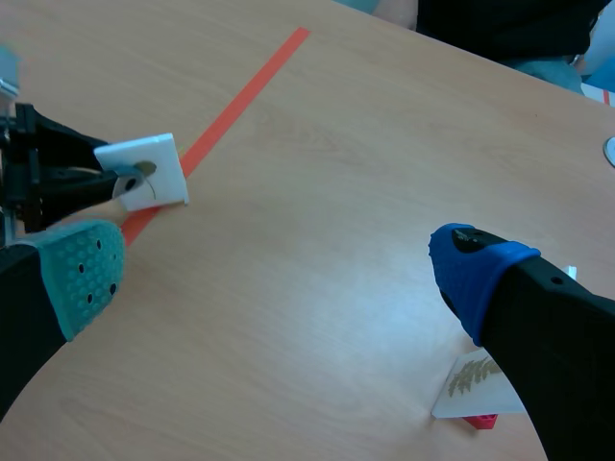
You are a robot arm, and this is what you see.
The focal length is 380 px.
How far into the scene is point (474, 442), counting from the camera, in centimeters? Answer in a sentence.

The scene depth at point (474, 442) is 29.8 centimetres.

How far into the scene is point (596, 108), counting from the camera, in centimeters? Answer in a sentence.

The scene depth at point (596, 108) is 54.3 centimetres.

How far into the scene is point (431, 129), counting from the camera, in centimeters? Answer in a sentence.

The scene depth at point (431, 129) is 47.4 centimetres.

How far into the scene is point (88, 60), counting from the camera, in centimeters? Answer in a sentence.

The scene depth at point (88, 60) is 45.8 centimetres.

How far into the scene is point (33, 207), counting from the camera, in centimeters? Answer in a sentence.

The scene depth at point (33, 207) is 23.2 centimetres.

